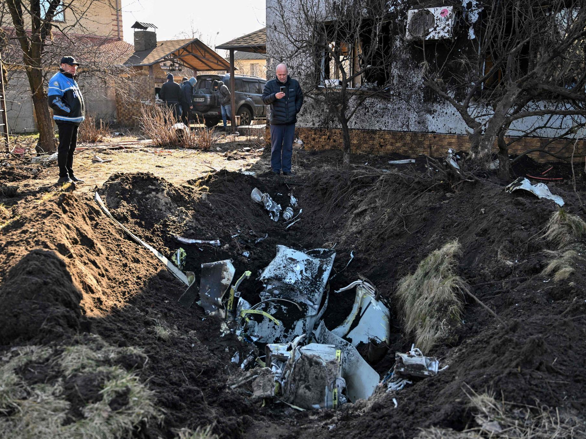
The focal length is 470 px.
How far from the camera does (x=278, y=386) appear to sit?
3164mm

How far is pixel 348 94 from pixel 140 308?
7.48m

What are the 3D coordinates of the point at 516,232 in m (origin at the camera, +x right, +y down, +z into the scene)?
(1.87, 0.11, 3.94)

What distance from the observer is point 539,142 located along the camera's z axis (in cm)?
864

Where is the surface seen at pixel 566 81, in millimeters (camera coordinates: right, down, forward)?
(4221, -2131, 7257)

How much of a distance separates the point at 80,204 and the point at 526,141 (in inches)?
307

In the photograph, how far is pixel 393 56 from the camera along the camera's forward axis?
9.50 meters

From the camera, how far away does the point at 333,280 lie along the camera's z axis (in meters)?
4.90

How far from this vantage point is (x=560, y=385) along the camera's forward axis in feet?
7.35

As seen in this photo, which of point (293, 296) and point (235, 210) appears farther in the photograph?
point (235, 210)

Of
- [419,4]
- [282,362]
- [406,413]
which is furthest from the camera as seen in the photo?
[419,4]

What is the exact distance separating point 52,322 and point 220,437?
1.11 meters

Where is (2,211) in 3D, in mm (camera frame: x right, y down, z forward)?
(-3243, -90, 5346)

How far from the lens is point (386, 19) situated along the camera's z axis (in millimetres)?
9379

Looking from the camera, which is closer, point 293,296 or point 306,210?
point 293,296

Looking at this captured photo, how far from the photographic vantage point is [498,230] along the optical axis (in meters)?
4.14

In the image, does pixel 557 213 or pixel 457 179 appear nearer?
pixel 557 213

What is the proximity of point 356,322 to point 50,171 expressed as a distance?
6.36 meters

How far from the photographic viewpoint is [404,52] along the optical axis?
9460 millimetres

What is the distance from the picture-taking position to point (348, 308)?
448 centimetres

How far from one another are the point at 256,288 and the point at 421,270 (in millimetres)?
1579

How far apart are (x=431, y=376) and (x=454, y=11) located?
763cm

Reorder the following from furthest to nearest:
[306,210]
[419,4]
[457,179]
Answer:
1. [419,4]
2. [306,210]
3. [457,179]
